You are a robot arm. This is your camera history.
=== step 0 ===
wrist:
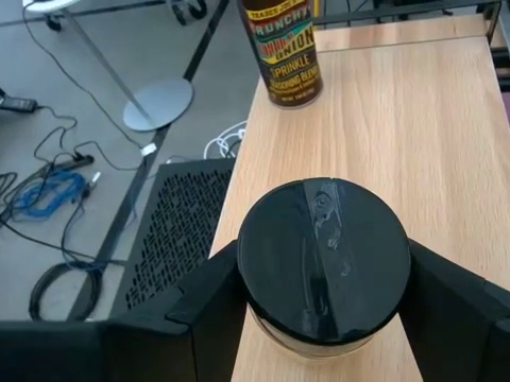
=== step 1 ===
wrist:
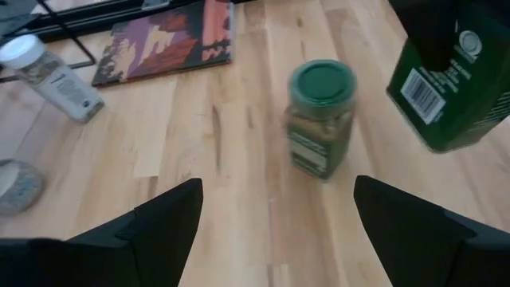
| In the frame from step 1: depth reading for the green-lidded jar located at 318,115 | 17.9 centimeters |
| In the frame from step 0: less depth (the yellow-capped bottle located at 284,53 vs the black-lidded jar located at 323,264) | the black-lidded jar |
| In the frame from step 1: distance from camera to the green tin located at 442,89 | 12.6 centimeters |
